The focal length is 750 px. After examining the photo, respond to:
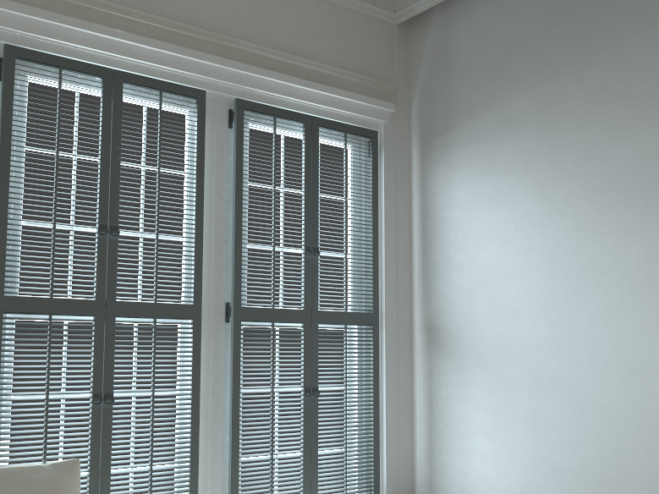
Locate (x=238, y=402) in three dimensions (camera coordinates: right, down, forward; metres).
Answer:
(-0.40, 0.69, 3.29)

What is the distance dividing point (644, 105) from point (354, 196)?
4.79ft

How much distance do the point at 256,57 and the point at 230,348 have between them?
1.38 metres

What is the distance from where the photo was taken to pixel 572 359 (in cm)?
321

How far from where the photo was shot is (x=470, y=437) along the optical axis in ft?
11.8

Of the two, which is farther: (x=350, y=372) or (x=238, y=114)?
(x=350, y=372)

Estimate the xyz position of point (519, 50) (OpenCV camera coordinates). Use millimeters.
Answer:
(895, -924, 3591)

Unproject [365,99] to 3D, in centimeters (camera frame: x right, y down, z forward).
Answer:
(19, -77, 395)

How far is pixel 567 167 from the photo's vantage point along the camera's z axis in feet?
10.9

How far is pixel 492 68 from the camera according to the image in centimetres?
371

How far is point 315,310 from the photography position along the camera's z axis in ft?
11.8

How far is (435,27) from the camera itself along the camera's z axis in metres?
4.06

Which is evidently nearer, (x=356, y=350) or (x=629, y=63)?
(x=629, y=63)

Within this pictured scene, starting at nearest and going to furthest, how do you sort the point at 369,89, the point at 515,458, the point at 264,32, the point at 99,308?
the point at 99,308 < the point at 515,458 < the point at 264,32 < the point at 369,89

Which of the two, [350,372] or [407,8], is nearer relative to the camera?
[350,372]

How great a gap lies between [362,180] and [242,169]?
785 mm

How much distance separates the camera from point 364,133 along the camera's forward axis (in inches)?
155

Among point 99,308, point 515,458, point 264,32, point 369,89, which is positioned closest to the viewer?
point 99,308

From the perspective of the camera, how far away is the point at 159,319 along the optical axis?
3.21 metres

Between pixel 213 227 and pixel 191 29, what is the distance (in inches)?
34.8

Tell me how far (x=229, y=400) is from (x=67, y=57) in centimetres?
160

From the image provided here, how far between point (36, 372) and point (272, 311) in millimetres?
1092

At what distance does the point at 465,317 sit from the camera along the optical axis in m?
3.70
